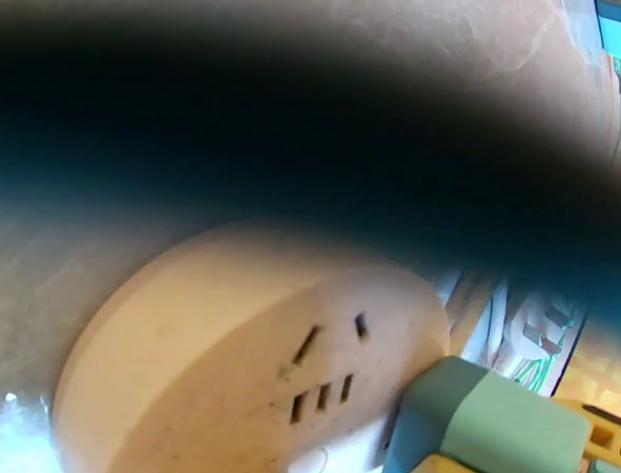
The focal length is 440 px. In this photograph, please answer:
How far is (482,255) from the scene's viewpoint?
17.0 centimetres

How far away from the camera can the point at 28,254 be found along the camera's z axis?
0.210 feet

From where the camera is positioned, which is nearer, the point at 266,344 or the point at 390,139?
the point at 266,344

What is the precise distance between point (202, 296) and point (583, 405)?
0.113 metres

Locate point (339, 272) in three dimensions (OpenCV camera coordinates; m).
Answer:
(0.005, 0.006, 0.072)

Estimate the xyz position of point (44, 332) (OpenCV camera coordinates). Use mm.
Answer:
(-49, 17, 70)

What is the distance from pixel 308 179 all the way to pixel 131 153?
4.1 cm

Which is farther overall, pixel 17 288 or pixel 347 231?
pixel 347 231

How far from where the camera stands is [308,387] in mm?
77

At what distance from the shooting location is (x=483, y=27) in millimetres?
124

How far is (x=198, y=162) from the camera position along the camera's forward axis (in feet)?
0.263

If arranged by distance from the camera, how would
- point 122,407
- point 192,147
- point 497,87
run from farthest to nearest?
point 497,87 → point 192,147 → point 122,407

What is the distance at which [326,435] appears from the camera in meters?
0.087

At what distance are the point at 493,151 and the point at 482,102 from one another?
2.2cm

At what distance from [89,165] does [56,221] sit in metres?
0.011

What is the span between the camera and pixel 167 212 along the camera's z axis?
0.261 feet

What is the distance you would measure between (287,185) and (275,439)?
0.052m

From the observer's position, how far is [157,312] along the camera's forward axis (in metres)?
0.067

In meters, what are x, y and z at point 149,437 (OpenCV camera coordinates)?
(-0.024, 0.030, 0.058)

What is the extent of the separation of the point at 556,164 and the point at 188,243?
197 millimetres

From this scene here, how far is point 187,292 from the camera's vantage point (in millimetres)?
69

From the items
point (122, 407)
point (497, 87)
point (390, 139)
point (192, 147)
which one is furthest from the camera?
point (497, 87)

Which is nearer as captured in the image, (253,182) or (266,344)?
(266,344)
